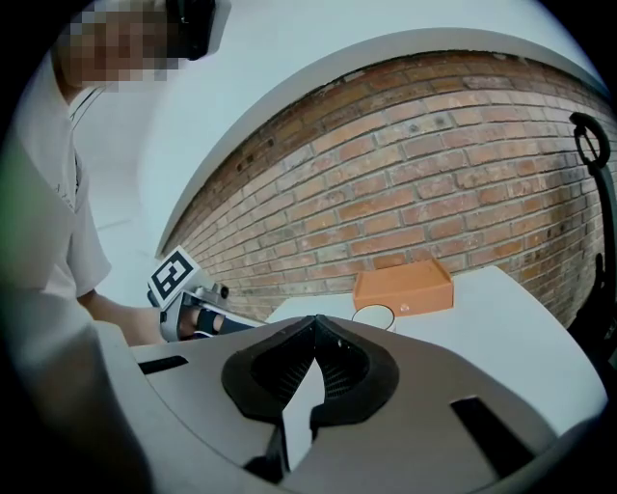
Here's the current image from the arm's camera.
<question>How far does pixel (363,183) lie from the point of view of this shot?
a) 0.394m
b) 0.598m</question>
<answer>a)</answer>
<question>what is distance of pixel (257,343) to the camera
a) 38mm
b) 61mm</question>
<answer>b)</answer>
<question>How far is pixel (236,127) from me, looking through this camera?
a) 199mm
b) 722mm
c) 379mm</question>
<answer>c)</answer>
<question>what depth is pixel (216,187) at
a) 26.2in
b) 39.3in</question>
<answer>a)</answer>
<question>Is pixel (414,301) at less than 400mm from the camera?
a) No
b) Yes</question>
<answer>b)</answer>
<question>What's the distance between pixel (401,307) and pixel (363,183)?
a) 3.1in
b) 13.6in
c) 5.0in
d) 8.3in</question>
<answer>b)</answer>
